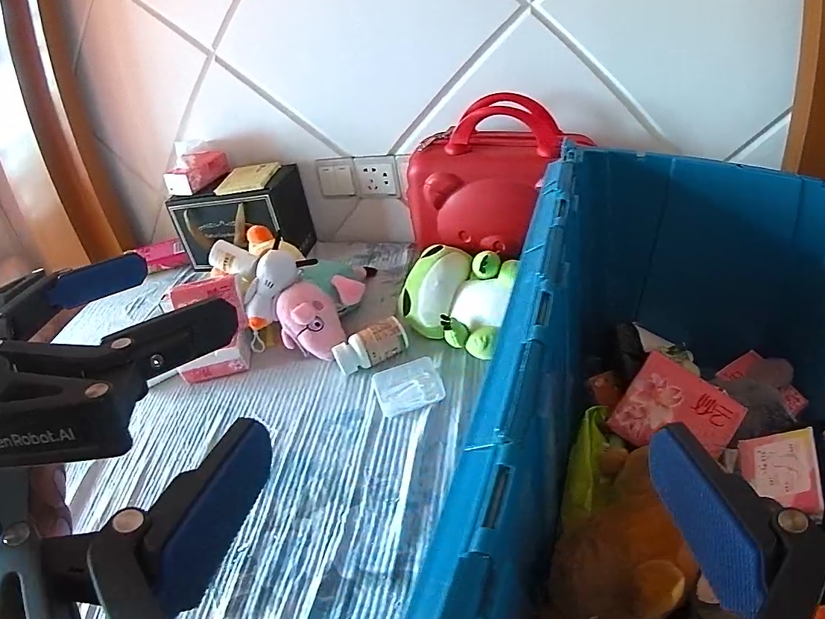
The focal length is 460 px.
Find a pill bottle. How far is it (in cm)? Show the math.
Position in the image: (381, 340)
Opposite edges: (337, 363), (404, 329)
Apparent size = √((404 − 337)² + (363 − 329)²) = 75 px
True size ≈ 10.6 cm
Distance from the camera = focal length × true size ÷ apparent size = 460 × 10.6 ÷ 75 = 65.0 cm
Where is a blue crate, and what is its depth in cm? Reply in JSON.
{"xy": [732, 259], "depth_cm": 47.4}
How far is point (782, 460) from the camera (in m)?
0.288
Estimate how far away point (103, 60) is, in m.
0.731
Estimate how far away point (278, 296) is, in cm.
65.4
